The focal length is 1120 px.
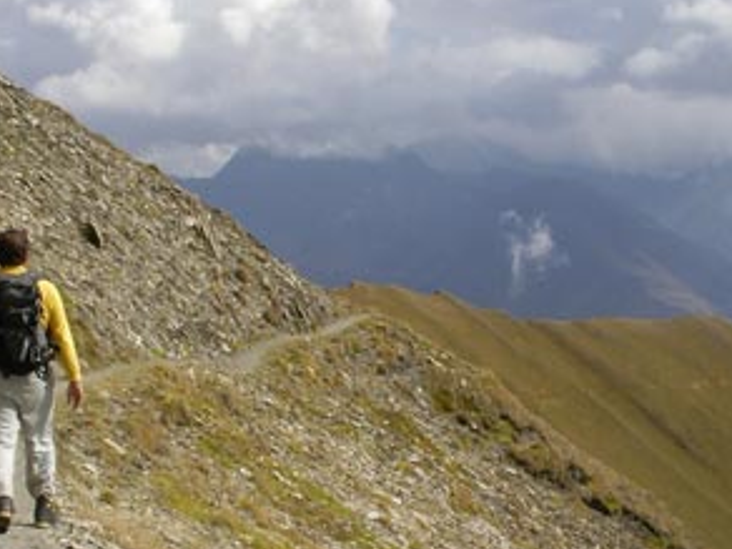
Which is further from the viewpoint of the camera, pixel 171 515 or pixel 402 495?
pixel 402 495

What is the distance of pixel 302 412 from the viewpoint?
4106 cm

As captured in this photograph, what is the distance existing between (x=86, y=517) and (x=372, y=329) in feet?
117

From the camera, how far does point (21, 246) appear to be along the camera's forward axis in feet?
59.4

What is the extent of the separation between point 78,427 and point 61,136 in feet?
102

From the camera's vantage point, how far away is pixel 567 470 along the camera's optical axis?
52.3 m

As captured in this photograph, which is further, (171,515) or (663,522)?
(663,522)

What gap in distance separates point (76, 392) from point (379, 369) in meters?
32.5

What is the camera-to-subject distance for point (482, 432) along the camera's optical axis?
1993 inches

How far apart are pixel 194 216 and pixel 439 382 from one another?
48.6ft

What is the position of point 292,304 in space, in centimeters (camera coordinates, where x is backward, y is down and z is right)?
(-5446, 151, -352)

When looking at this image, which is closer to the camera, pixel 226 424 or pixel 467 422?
pixel 226 424

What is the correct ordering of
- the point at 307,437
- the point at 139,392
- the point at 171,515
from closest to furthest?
1. the point at 171,515
2. the point at 139,392
3. the point at 307,437

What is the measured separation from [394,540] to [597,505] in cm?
2134

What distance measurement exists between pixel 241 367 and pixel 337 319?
13.5 meters

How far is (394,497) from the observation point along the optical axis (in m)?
37.6

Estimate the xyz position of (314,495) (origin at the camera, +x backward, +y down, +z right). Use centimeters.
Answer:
(-3250, 645, -150)

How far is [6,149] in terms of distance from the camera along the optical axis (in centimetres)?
4889

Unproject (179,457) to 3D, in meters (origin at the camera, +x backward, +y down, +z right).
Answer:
(-28.81, 4.71, -4.77)

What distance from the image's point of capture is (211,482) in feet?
93.5

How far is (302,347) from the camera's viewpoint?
48608 millimetres

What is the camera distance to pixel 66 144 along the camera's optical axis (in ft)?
179

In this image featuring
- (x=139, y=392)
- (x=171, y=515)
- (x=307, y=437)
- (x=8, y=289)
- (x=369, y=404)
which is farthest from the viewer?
(x=369, y=404)
